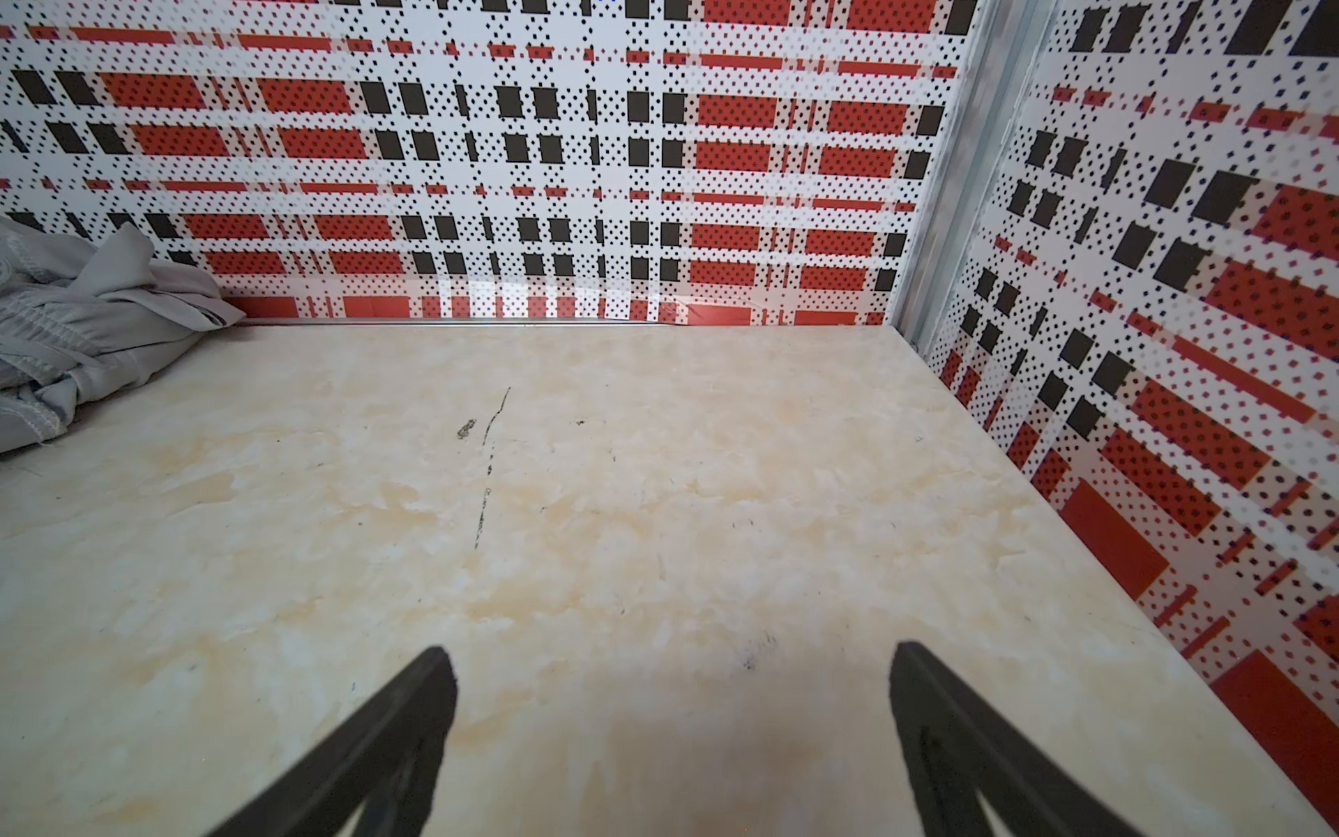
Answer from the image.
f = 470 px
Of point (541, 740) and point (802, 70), point (541, 740) is lower.
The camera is 207 mm above the table.
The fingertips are 111 mm off the table.
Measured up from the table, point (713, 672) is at 0 mm.
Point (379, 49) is 195 mm above the table.
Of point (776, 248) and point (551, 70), point (551, 70) is higher.
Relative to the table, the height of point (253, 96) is 162 mm.
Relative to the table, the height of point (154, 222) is 67 mm.
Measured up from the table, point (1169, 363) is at 76 mm.
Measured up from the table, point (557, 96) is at 169 mm.
